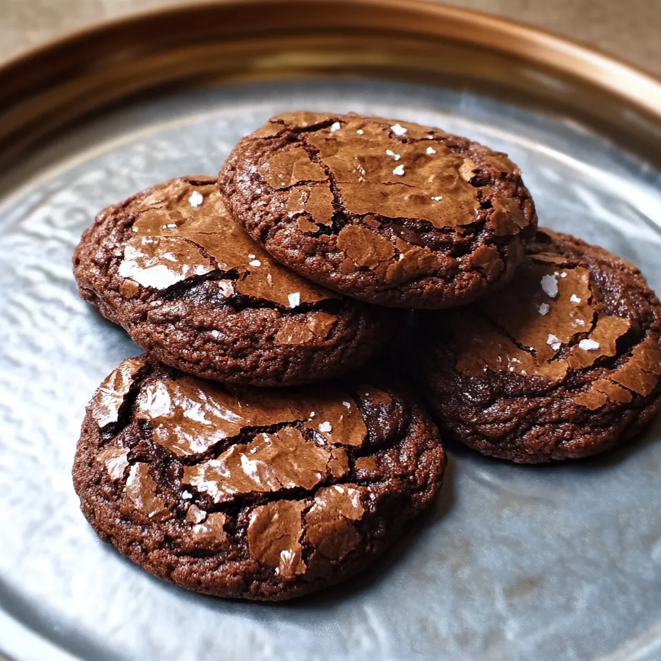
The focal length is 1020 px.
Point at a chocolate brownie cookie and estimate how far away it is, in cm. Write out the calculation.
Position in the image: (253, 477)
Opposite edges: (73, 470), (438, 486)
Span in the image = √((438 - 73)² + (486 - 470)²) = 365 px
True span ≈ 7.8 cm
Depth = focal length · true span / span in the image = 1020 · 7.8 / 365 = 21.8 cm
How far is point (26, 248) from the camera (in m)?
0.28
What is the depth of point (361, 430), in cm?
22.3
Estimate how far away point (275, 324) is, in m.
0.22
